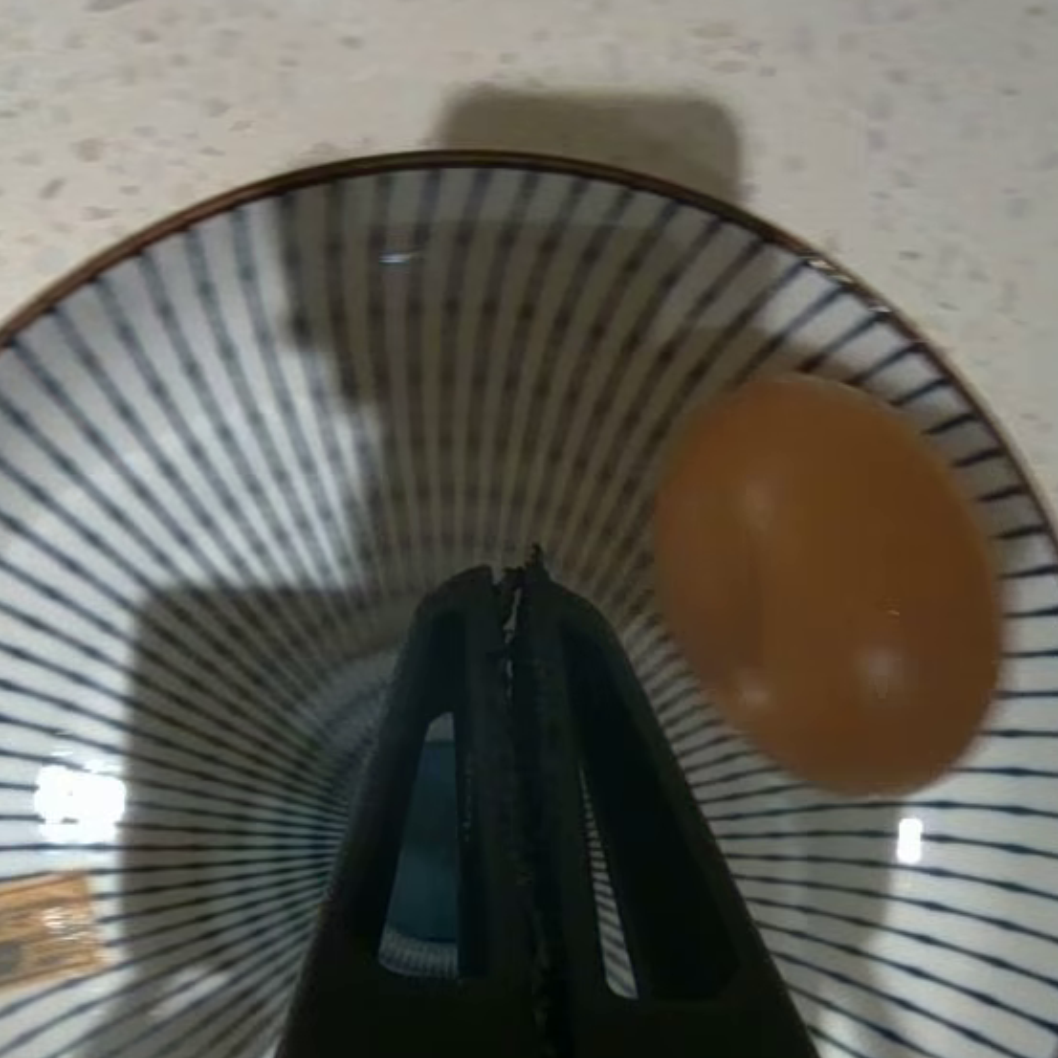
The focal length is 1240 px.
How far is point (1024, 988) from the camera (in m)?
0.179
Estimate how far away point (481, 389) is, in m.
0.174
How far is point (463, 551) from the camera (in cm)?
18.1
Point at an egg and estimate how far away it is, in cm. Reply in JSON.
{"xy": [815, 532], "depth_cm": 15.7}
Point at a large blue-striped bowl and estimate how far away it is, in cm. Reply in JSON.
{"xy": [349, 393], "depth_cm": 17.2}
